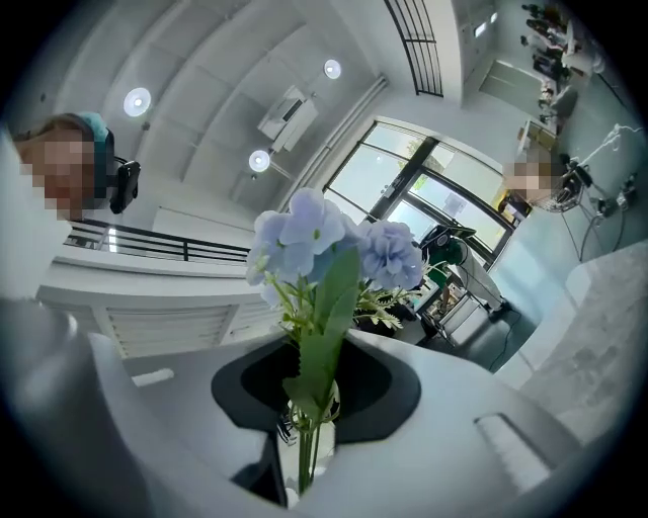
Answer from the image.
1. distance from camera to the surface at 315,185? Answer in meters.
4.090m.
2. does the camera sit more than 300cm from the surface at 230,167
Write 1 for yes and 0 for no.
1
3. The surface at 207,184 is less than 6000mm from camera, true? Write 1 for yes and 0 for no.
1
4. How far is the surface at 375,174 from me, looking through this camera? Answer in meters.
Roughly 3.478m from the viewpoint.
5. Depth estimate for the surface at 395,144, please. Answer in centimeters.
Roughly 322.0cm from the viewpoint.
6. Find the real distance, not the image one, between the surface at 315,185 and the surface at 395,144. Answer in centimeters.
I get 242.5cm.
